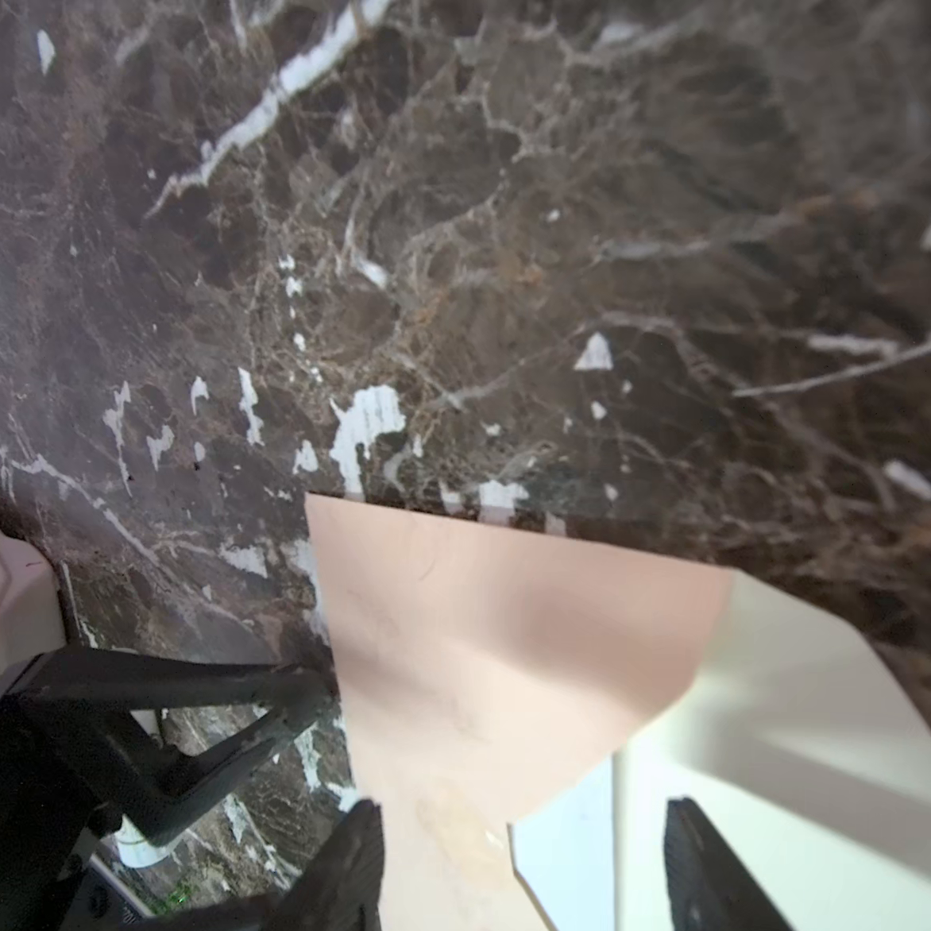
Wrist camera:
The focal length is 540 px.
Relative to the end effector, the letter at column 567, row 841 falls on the right.
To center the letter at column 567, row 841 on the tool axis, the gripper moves 12 mm right and 43 mm down.
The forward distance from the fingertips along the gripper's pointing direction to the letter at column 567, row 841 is 16 mm.
